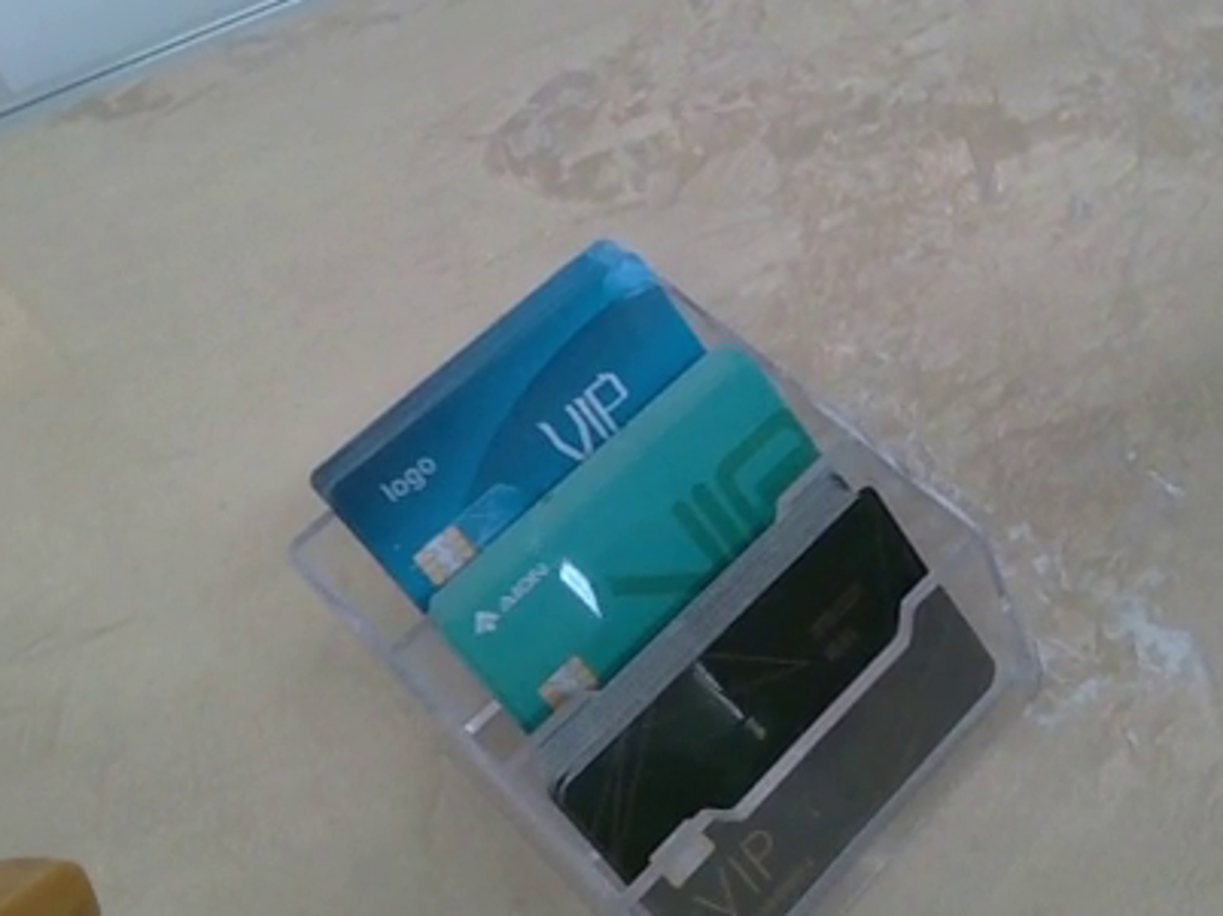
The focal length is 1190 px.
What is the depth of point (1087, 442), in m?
0.299
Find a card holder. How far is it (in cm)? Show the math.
Location: (731, 865)
Edges: (496, 796), (881, 451)
Apparent size = sqrt((881 - 496)^2 + (796 - 451)^2) = 517 px
Physical size: about 10.3 cm
Distance = focal length * physical size / apparent size = 1190 * 10.3 / 517 = 23.7 cm
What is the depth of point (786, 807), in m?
0.228
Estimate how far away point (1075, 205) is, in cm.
34.6
